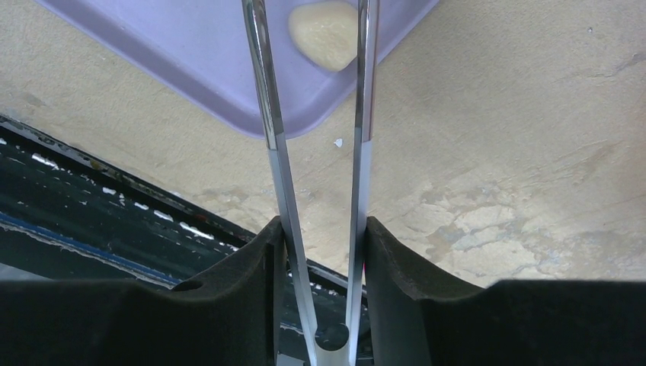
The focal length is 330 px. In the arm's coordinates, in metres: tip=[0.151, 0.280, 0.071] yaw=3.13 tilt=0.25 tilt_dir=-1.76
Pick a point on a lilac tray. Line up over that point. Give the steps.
Lilac tray: pixel (178, 37)
Where the gripper would land: (321, 150)
Gap right in the picture: about -0.066 m
Gap up in the picture: about 0.066 m
Picture right, in the arm's axes = (cos(yaw), sin(yaw)) = (cos(3.13), sin(3.13)) = (-1.000, 0.012)
Picture up, in the arm's axes = (-sin(yaw), cos(yaw)) = (-0.012, -1.000)
Move = gap right * picture right + gap up * picture up = -0.066 * (-1.000, 0.012) + 0.066 * (-0.012, -1.000) = (0.065, -0.067) m
New position = tip + move = (0.151, 0.280) + (0.065, -0.067) = (0.216, 0.213) m
Length of the move = sqrt(0.065^2 + (-0.067)^2) = 0.093 m
Lined up before the move (within 0.02 m)? 0.093 >= 0.02, so no
